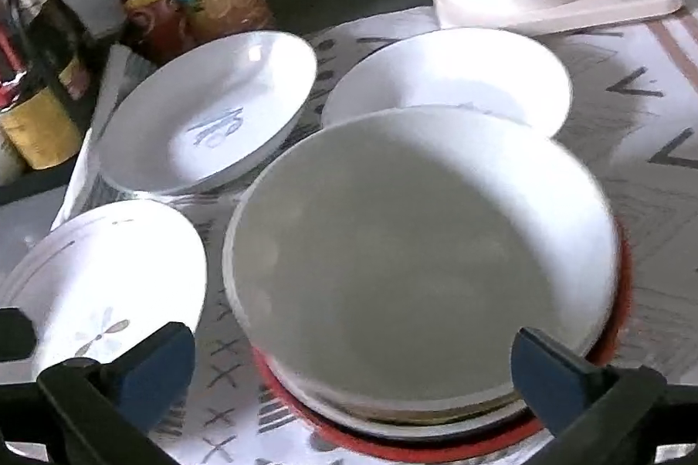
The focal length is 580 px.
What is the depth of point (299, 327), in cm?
24.6
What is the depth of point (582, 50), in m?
0.438
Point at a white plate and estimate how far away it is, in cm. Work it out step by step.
Location: (216, 110)
Opposite edges: (104, 176), (314, 56)
Size in the image = sqrt((314 - 104)^2 + (176 - 56)^2) = 242 px
Physical size: about 20.4 cm
Depth = focal length * physical size / size in the image = 580 * 20.4 / 242 = 48.9 cm
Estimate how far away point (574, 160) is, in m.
0.234
